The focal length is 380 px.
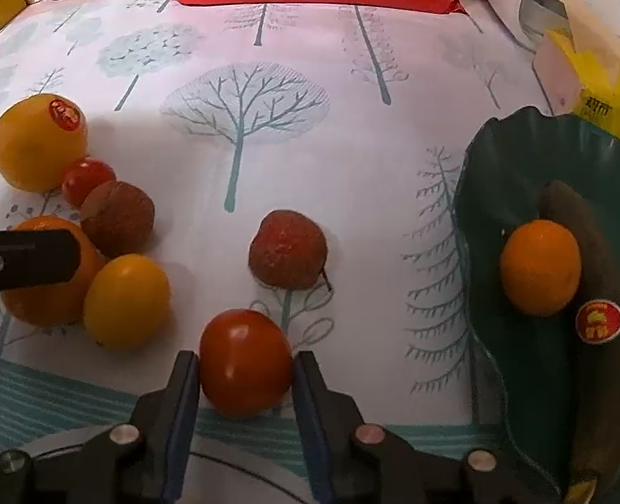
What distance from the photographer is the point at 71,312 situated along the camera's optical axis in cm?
12.2

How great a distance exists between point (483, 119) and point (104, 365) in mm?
260

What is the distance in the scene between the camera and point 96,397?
12.3 centimetres

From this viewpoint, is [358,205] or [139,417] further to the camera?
[358,205]

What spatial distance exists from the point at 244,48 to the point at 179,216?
0.156 meters

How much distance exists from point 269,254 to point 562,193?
0.143 meters

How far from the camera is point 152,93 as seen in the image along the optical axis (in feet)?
0.703

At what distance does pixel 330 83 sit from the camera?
0.229 metres

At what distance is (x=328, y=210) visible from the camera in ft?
0.580

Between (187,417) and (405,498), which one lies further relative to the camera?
(187,417)

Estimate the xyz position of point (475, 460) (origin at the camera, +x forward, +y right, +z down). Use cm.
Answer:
(7.0, 3.9, 4.5)

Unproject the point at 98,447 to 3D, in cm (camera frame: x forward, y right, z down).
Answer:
(6.4, -4.3, 4.2)

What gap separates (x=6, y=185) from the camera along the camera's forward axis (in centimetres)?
17.0

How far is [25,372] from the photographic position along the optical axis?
12.2cm

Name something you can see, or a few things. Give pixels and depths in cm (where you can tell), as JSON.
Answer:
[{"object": "dark banana", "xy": [602, 351]}, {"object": "red tomato", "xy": [244, 361], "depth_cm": 10.9}, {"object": "small yellow fruit", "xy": [127, 300], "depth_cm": 11.8}, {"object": "yellow tissue pack", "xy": [617, 101]}, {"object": "reddish-brown fruit", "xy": [287, 247], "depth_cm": 13.4}, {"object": "dark green leaf-shaped plate", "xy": [523, 145], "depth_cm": 19.1}]

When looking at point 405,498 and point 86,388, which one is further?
point 86,388

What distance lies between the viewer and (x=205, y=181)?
0.589ft

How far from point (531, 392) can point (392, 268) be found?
81 mm
